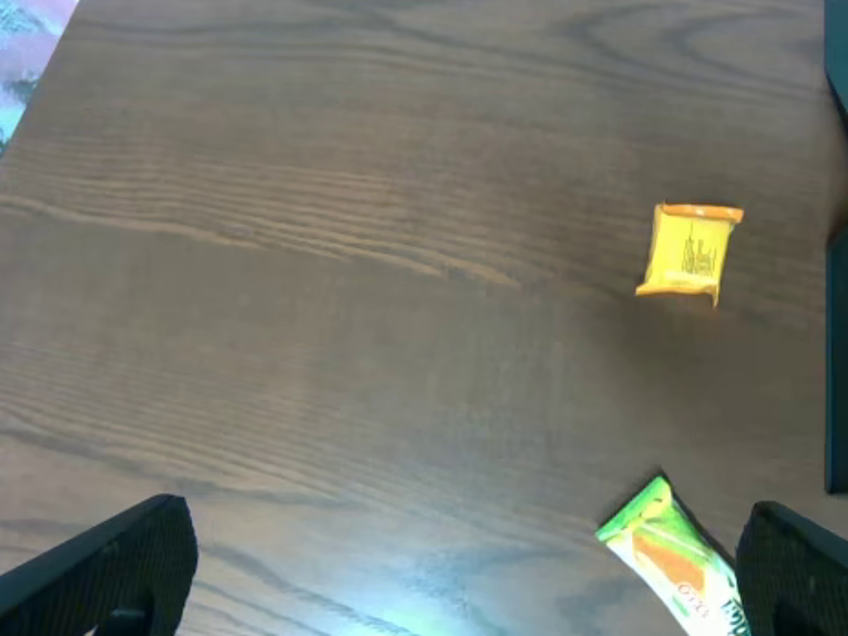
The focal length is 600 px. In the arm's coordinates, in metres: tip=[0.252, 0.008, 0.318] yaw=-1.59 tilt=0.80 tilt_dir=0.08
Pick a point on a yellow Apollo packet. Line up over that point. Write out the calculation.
Yellow Apollo packet: pixel (695, 227)
Going straight down, the gripper lands at: (508, 528)
Error right in the picture ≈ 0.139 m
Error up in the picture ≈ 0.206 m
Picture right, in the arm's axes = (cos(yaw), sin(yaw)) = (cos(-1.59), sin(-1.59)) = (-0.019, -1.000)
Picture up, in the arm's axes = (-sin(yaw), cos(yaw)) = (1.000, -0.019)
Move = error right × picture right + error up × picture up = 0.139 × (-0.019, -1.000) + 0.206 × (1.000, -0.019) = (0.203, -0.143) m
New position = tip + move = (0.252, 0.008) + (0.203, -0.143) = (0.455, -0.135) m
Length of the move = √(0.203² + (-0.143)²) = 0.248 m
Lined up before the move (within 0.02 m)? 0.248 ≥ 0.02, so no
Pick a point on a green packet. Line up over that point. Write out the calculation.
Green packet: pixel (649, 532)
Going straight down, the gripper lands at: (508, 528)
Error right in the picture ≈ 0.090 m
Error up in the picture ≈ -0.002 m
Picture right, in the arm's axes = (cos(yaw), sin(yaw)) = (cos(-1.59), sin(-1.59)) = (-0.019, -1.000)
Picture up, in the arm's axes = (-sin(yaw), cos(yaw)) = (1.000, -0.019)
Move = error right × picture right + error up × picture up = 0.090 × (-0.019, -1.000) + (-0.002) × (1.000, -0.019) = (-0.004, -0.090) m
New position = tip + move = (0.252, 0.008) + (-0.004, -0.090) = (0.248, -0.082) m
Length of the move = √((-0.004)² + (-0.090)²) = 0.090 m
Lined up before the move (within 0.02 m)? 0.090 ≥ 0.02, so no
